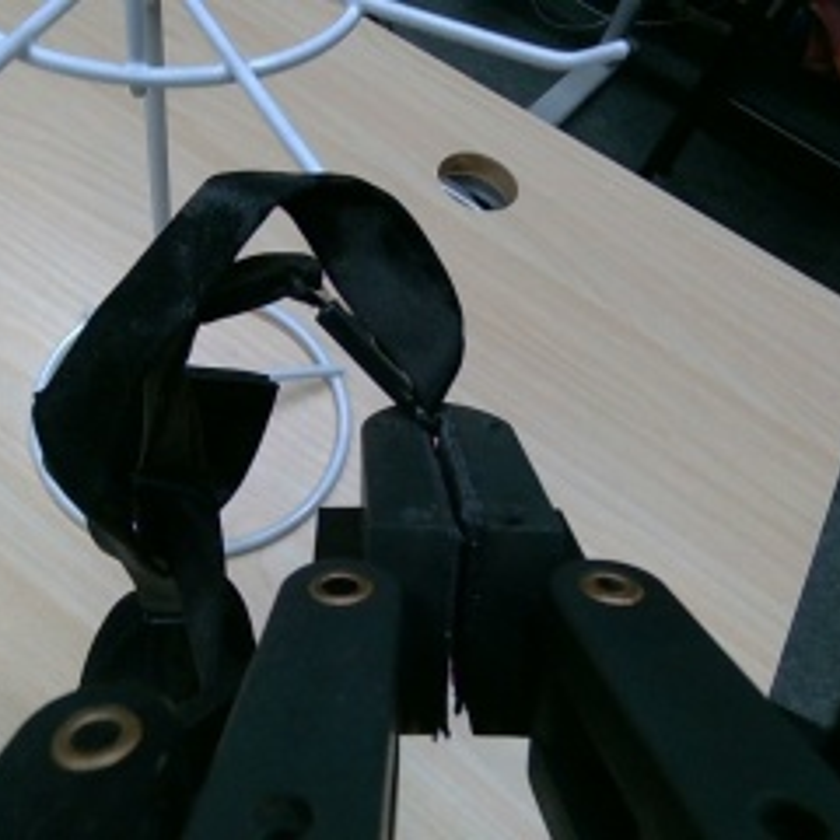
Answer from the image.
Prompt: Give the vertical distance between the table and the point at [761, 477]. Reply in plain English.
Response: Its height is 0.0 cm.

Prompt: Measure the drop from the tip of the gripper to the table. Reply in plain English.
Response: The drop is 20.1 cm.

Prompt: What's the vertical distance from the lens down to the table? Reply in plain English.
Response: The camera is at 29.7 cm.

